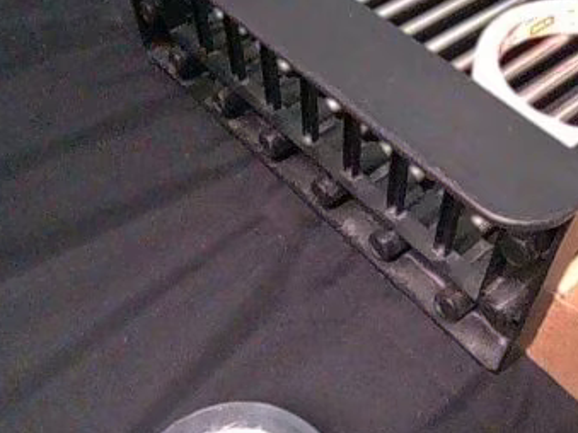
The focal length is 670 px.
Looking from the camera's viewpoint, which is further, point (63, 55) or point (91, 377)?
point (63, 55)

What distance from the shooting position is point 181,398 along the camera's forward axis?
21.2cm

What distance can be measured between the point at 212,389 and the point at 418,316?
0.072 m

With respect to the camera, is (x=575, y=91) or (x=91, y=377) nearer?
(x=91, y=377)

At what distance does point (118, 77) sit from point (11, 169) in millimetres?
64

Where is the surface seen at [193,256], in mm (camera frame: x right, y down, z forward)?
(-34, 15, 248)

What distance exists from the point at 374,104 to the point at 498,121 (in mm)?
30

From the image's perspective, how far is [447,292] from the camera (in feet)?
0.702

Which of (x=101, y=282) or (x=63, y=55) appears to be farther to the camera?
(x=63, y=55)

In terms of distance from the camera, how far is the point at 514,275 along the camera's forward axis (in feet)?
0.614

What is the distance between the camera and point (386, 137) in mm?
158

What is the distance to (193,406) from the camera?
0.689 ft

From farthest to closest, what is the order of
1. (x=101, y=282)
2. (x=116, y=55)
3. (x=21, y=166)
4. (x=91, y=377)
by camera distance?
(x=116, y=55) → (x=21, y=166) → (x=101, y=282) → (x=91, y=377)

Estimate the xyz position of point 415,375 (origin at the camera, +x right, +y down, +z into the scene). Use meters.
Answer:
(0.040, 0.051, 0.210)

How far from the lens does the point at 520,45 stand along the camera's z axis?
29.7 centimetres

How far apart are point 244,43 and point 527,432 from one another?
193mm

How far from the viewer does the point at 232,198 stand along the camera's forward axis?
26.4 centimetres

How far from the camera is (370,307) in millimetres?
228

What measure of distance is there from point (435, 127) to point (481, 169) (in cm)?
1.7

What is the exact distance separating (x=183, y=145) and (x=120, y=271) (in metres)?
0.064

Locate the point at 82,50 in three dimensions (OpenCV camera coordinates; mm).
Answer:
(-93, -75, 328)

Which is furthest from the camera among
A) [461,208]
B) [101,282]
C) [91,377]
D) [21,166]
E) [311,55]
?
[21,166]

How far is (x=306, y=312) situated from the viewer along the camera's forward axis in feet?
0.749
